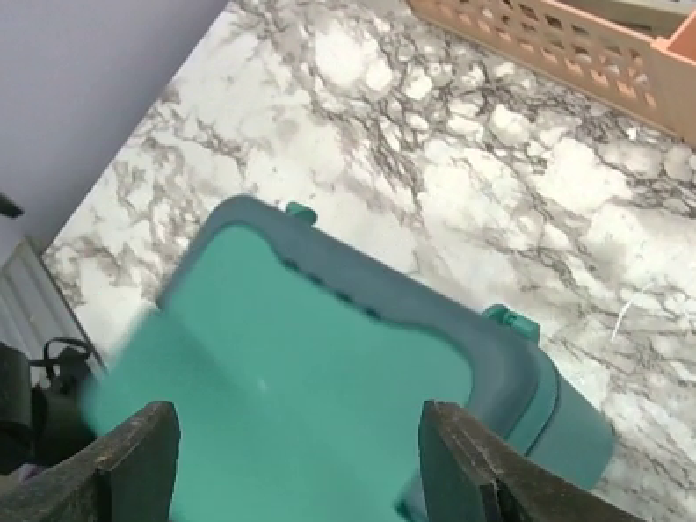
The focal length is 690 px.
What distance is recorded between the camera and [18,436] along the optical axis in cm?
49.8

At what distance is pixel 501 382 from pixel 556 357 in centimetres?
16.5

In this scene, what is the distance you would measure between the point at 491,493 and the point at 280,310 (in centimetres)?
24.1

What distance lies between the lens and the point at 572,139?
1.504 ft

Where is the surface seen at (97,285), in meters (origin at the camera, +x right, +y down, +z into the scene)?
(-0.248, 0.025, 0.679)

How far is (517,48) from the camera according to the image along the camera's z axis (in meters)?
0.485

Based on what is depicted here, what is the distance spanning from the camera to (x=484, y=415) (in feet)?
0.832

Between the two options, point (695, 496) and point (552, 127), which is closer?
point (695, 496)

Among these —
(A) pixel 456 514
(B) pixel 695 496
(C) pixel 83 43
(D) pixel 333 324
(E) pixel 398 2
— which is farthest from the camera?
(C) pixel 83 43

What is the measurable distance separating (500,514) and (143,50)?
2.435 feet

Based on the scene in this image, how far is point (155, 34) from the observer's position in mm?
743

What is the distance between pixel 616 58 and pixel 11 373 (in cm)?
46.2

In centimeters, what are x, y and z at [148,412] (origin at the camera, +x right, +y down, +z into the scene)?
(-3.8, 2.9, 13.0)

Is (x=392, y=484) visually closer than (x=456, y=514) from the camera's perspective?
No

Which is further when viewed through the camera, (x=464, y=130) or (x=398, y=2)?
(x=398, y=2)

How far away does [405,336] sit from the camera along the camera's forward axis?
28.5cm

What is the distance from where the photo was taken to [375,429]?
273 millimetres

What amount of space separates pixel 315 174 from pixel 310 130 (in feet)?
0.148

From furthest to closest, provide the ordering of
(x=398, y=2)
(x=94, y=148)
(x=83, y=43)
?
(x=94, y=148) → (x=83, y=43) → (x=398, y=2)

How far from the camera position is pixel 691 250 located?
1.280 feet

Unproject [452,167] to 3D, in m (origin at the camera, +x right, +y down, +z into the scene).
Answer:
(0.074, -0.065, 0.501)

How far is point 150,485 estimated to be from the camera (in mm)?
118

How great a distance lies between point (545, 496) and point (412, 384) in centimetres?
18.7
